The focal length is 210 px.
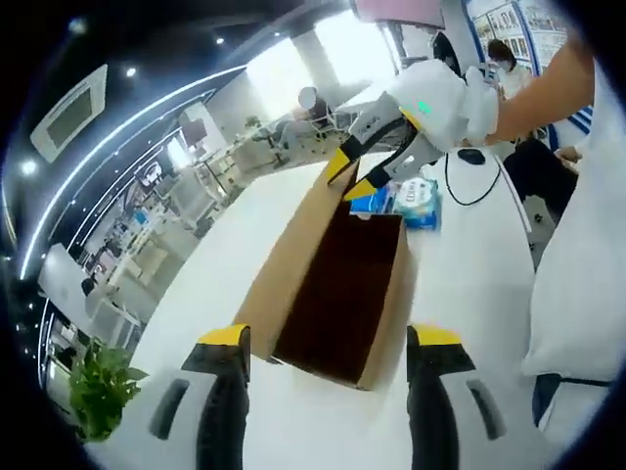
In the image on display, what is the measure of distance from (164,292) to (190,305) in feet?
8.364

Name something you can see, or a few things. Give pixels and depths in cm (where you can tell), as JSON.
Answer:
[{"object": "open shoe box", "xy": [337, 289], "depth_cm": 40.3}, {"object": "potted plant", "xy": [98, 387]}, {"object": "white counter", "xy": [469, 294], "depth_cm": 28.0}]

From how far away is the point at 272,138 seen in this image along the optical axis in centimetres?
324.0

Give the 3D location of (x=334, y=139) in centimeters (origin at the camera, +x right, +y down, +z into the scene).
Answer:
(16.2, -154.5, 301.2)

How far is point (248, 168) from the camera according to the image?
3825mm

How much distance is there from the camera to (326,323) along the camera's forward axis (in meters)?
0.359

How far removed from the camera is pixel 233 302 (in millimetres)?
496

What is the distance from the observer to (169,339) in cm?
48.2

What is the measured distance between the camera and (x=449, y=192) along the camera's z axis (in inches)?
18.03

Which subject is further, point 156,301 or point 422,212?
point 156,301

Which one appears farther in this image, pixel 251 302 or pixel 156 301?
pixel 156 301

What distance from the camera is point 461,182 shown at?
18.43 inches

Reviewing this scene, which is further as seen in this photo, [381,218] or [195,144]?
[195,144]

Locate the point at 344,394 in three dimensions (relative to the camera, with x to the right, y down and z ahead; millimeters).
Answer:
(33, 248, 254)

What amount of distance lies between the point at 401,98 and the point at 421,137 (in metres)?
0.055

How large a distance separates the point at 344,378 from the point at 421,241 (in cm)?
30.7

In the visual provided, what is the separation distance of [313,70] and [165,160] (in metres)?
3.584

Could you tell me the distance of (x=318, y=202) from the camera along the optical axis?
22.6cm
